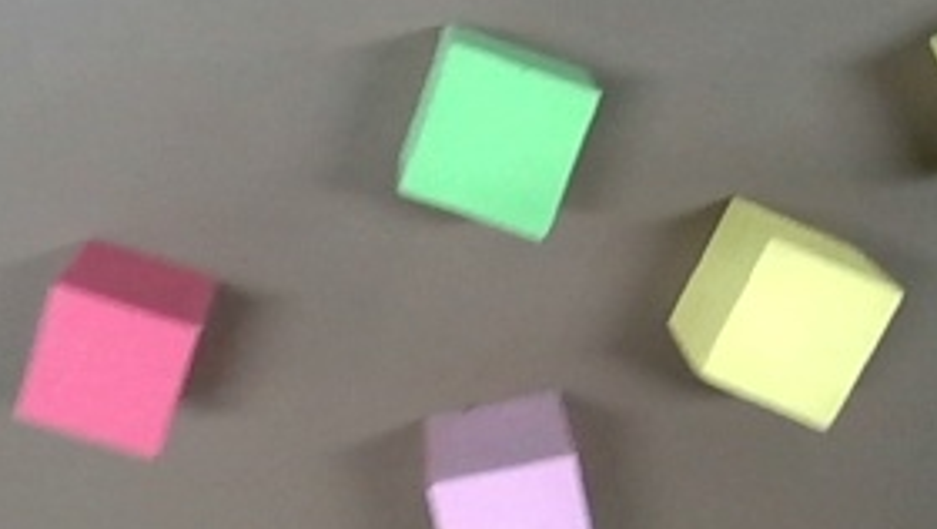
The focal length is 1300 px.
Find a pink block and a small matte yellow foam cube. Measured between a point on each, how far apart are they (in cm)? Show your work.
Pink block: at (122, 329), depth ~ 51.0 cm
Small matte yellow foam cube: at (781, 313), depth ~ 50.4 cm
Difference in the image plane ~ 25.7 cm
Depth difference = 51.0 - 50.4 = 0.6 cm
Total distance = sqrt(difference in the image plane**2 + depth difference**2) = sqrt(25.7**2 + 0.6**2) = 25.7 cm
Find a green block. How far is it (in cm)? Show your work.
Location: (500, 128)
Edge pixels: (420, 107), (576, 159)
Size in pixels = sqrt((576 - 420)**2 + (159 - 107)**2) = 164 px
Real size ~ 6.2 cm
Depth = focal length * real size / size in pixels = 1300 * 6.2 / 164 = 49.1 cm
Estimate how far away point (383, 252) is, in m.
0.561
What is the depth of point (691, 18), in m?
0.533
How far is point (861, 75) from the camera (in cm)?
53.8
